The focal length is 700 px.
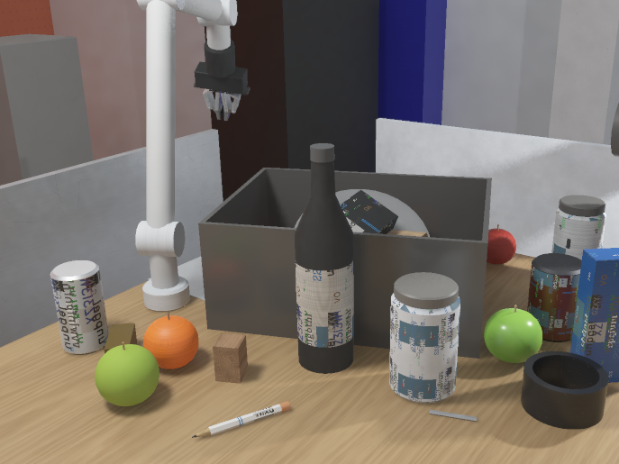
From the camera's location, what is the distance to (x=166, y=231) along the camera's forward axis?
3.544ft

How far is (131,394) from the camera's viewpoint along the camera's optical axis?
0.845 m

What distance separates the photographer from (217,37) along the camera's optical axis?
4.218 feet

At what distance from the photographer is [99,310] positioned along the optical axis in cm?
99.1

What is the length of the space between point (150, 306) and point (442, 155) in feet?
2.815

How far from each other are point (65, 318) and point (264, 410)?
0.327m

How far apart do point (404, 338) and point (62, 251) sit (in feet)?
2.746

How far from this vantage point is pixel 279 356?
0.981 metres

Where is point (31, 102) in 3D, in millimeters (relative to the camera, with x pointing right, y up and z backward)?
(-903, 422, -2284)

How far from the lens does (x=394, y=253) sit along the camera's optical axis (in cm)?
94.0

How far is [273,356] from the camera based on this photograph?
3.220 ft

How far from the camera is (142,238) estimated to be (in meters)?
1.083

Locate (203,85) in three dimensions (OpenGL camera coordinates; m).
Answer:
(-0.208, 0.287, -1.375)

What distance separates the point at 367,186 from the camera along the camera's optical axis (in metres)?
1.226

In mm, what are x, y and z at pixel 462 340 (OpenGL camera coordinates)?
(209, -148, -959)

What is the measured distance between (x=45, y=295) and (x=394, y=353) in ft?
2.705

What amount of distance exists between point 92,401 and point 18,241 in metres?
0.552

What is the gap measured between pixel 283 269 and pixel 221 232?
0.339ft
